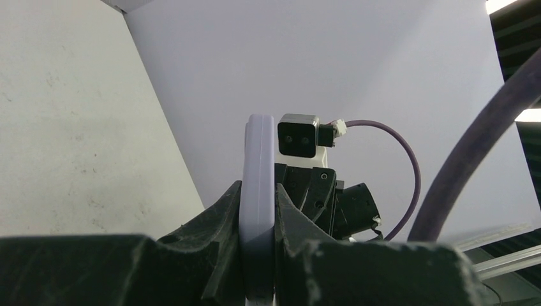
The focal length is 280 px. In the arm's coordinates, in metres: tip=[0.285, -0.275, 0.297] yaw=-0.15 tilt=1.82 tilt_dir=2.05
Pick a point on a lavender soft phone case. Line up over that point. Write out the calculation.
Lavender soft phone case: at (258, 179)
Going straight down, the gripper lands: left of the picture
Gap right in the picture ≈ -0.016 m (measured parallel to the ground, though from here the point appears right of the landing spot)
Gap up in the picture ≈ -0.044 m
Picture right, in the arm's axes = (cos(yaw), sin(yaw)) = (cos(-0.15), sin(-0.15)) = (0.989, -0.149)
Picture up, in the arm's axes = (-sin(yaw), cos(yaw)) = (0.149, 0.989)
Move = gap right * picture right + gap up * picture up = -0.016 * (0.989, -0.149) + (-0.044) * (0.149, 0.989) = (-0.022, -0.041) m
Goal = tip + move = (0.285, -0.275) + (-0.022, -0.041) = (0.263, -0.316) m
Distance to move = sqrt((-0.022)^2 + (-0.041)^2) = 0.047 m
Already lined up (within 0.02 m)? 0.047 >= 0.02, so no
